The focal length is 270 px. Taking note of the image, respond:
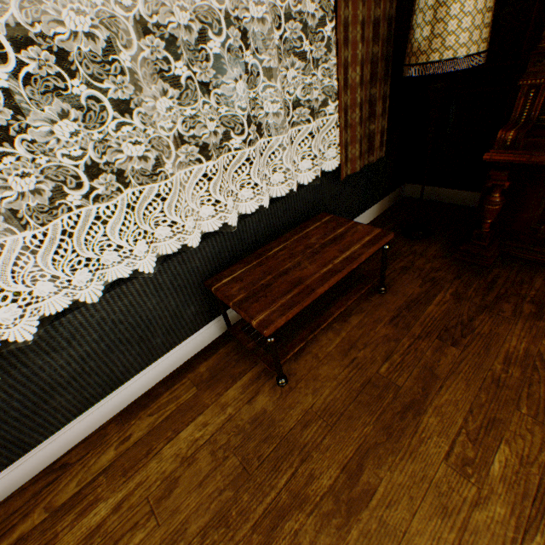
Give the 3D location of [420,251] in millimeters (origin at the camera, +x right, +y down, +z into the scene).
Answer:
(1386, -196, 2557)

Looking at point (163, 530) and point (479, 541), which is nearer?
point (479, 541)

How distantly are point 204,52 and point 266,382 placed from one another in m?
2.14

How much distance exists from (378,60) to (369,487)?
2.80m

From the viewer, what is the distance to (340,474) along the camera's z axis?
4.28 feet

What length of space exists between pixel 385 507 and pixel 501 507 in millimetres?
460

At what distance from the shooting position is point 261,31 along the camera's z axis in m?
1.68

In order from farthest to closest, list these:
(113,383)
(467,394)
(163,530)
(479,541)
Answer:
(113,383) → (467,394) → (163,530) → (479,541)

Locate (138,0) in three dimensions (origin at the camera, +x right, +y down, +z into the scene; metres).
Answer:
(-0.60, -1.22, 1.22)

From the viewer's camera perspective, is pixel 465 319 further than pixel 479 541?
Yes

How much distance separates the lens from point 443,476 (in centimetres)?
123

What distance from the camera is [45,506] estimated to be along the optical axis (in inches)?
55.6

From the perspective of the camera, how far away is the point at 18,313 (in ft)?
4.42

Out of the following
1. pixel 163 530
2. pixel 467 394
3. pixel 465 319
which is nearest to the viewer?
pixel 163 530

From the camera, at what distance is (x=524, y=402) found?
1415mm

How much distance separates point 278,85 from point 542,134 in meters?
1.62

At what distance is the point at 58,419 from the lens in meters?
1.53

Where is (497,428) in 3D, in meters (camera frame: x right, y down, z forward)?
(1.11, 0.77, 1.34)

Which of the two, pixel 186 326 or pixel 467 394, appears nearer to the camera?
pixel 467 394

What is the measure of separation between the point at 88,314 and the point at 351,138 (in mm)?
2266

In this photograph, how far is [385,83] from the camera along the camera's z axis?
2289mm

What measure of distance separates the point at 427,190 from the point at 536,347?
7.23ft

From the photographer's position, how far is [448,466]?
1260 mm
